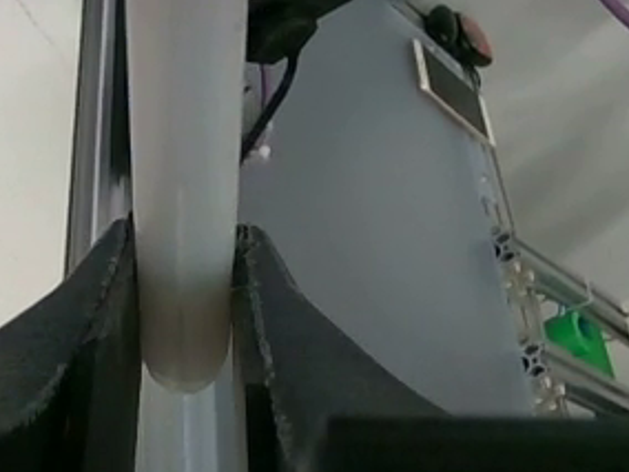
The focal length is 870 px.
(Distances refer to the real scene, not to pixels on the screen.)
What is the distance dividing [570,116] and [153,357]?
4.294 ft

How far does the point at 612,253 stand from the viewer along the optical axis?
1.790 m

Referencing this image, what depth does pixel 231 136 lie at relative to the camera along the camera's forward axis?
4.40 inches

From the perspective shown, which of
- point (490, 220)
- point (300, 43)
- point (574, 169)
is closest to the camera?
point (300, 43)

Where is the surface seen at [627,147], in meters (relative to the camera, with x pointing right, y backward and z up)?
(0.510, -1.467, 0.149)

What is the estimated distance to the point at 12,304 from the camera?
40.8 centimetres

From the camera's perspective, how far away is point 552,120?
1.365 m

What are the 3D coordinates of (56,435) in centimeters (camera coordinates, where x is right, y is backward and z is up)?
(-2.0, -6.6, -1.5)

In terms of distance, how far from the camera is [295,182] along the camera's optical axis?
25.67 inches

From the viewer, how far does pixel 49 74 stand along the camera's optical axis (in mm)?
485

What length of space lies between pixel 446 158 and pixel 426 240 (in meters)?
0.145

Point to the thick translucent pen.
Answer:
(182, 87)

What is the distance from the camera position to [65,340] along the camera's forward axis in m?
0.091

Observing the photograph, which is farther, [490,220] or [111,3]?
[490,220]

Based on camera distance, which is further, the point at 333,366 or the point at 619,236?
the point at 619,236

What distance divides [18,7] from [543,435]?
19.75 inches

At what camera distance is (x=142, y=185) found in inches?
4.51

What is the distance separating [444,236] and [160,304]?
28.07 inches
